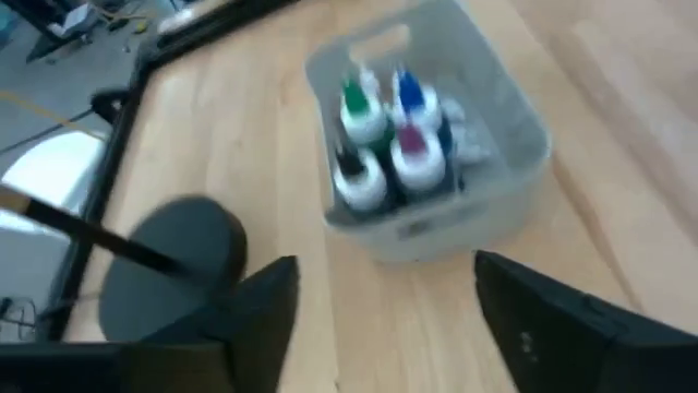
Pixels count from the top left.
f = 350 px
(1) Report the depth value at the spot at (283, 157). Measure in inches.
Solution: 15.0 in
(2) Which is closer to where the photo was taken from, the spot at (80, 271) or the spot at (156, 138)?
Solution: The spot at (80, 271)
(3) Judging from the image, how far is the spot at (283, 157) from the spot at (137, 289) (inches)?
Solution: 7.3 in
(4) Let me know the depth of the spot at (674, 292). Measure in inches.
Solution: 8.0 in
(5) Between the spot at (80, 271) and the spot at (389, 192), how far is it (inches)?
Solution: 15.5 in
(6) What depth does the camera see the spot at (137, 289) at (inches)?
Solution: 12.6 in
